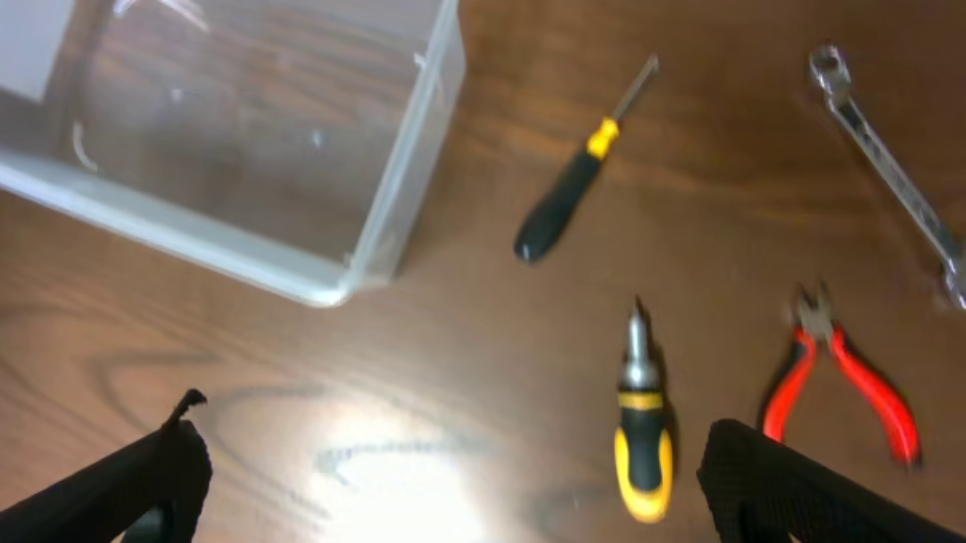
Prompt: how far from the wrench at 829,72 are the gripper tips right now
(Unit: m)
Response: 0.344 m

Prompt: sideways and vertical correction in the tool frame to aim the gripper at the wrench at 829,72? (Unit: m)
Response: right: 0.224 m, up: 0.053 m

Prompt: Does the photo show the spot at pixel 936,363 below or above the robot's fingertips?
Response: above

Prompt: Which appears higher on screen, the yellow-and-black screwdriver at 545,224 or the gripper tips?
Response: the yellow-and-black screwdriver at 545,224

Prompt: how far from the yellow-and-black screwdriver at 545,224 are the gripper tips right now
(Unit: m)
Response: 0.238 m

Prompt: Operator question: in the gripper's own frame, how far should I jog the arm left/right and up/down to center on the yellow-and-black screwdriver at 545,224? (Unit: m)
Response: right: 0.056 m, down: 0.034 m

